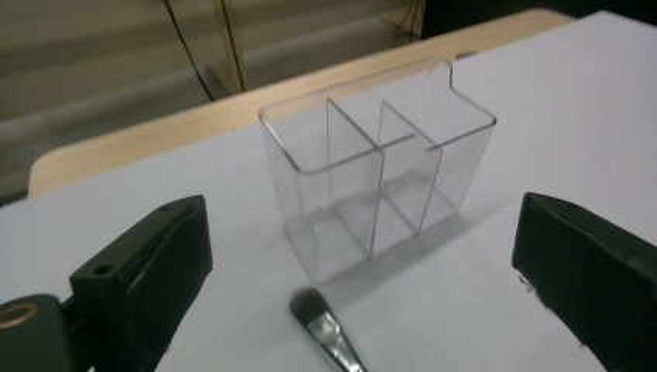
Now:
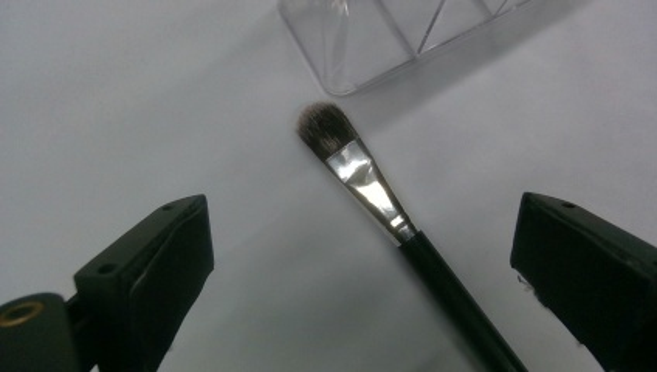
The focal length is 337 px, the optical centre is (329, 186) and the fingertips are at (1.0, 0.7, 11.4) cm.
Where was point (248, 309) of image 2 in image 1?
out of view
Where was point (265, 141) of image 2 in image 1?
[264, 313]
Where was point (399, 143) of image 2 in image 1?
[361, 315]
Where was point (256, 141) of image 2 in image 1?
[258, 313]
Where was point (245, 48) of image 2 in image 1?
[258, 252]
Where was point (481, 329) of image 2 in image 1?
out of view
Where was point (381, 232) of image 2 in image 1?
out of view
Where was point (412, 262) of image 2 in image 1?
out of view
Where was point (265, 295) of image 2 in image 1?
out of view
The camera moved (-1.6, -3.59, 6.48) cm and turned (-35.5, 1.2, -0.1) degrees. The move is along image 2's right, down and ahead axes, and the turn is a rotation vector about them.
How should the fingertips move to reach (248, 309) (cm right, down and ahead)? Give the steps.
In image 1: out of view, so can't triangulate
Estimated depth ≈ 13.8 cm
Right of the camera = (x − centre x) × depth ÷ focal length = (248 − 329) × 13.8 ÷ 337 = -3.3 cm
Down from the camera = (y − centre y) × depth ÷ focal length = (309 − 186) × 13.8 ÷ 337 = 5.0 cm
Offset = (right, down, depth) − fingertips = (-3.3, 5.0, 13.8) − (1.0, 0.7, 11.4) = (-4.3, 4.3, 2.4) cm
Between the fingers? no
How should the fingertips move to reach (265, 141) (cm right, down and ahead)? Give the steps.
In image 1: (264, 313)
Lens distortion: small
Without the rotation = (264, 313) rotated by (35.5, -1.2, 0.1) degrees = (259, 97)
Disparity in y = 97 − 141 = -44 px
Pixels from centre = 97 − 186 = -89 px
Depth = (focal length × move down − pixels from centre × move ahead) ÷ disparity = (337 × (-3.59) − (-89) × 6.48) ÷ (-44) = (-1209.83 − (-576.72)) ÷ (-44) = -633.11 ÷ (-44) = 14.4 cm
Right of the camera = (x − centre x) × depth ÷ focal length = (265 − 329) × 14.4 ÷ 337 = -2.7 cm
Down from the camera = (y − centre y) × depth ÷ focal length = (141 − 186) × 14.4 ÷ 337 = -1.9 cm
Offset = (right, down, depth) − fingertips = (-2.7, -1.9, 14.4) − (1.0, 0.7, 11.4) = (-3.7, -2.6, 3.0) cm
Between the fingers? no
